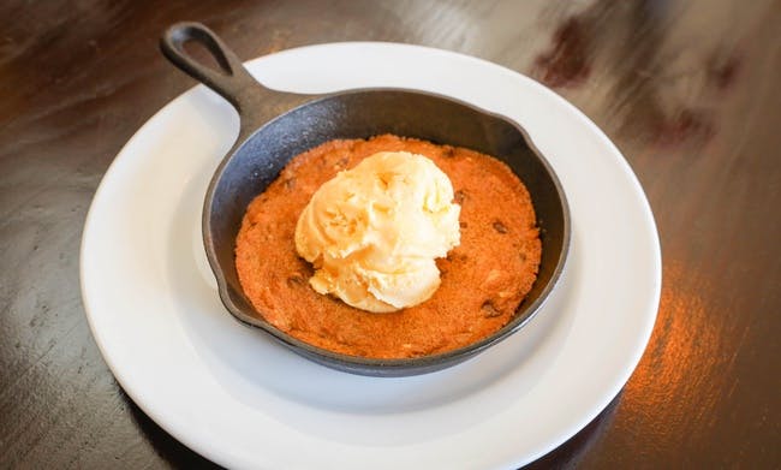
1. Not the length, the width: how wide is the dessert in skillet located at 389,248, in centimeters?
About 12.9 centimetres.
2. 4 centimetres of clearance, enough for the ice cream scoop?
No.
3. How far off is the skillet handle from whoever took this picture, in centimeters?
About 45.7 centimetres.
4. What's the camera's distance to the ice cream scoop, in centimeters?
About 41.0 centimetres.
